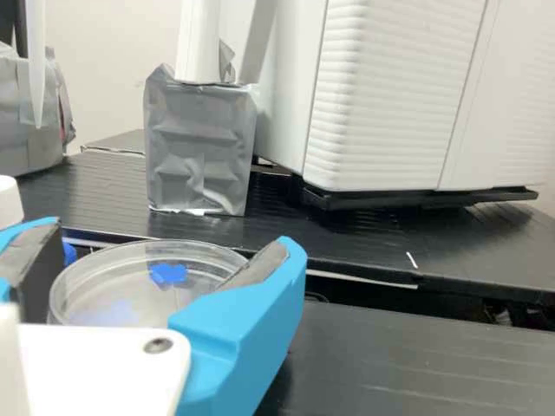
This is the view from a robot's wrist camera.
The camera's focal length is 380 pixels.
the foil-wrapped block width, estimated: 93 millimeters
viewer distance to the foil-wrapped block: 327 millimeters
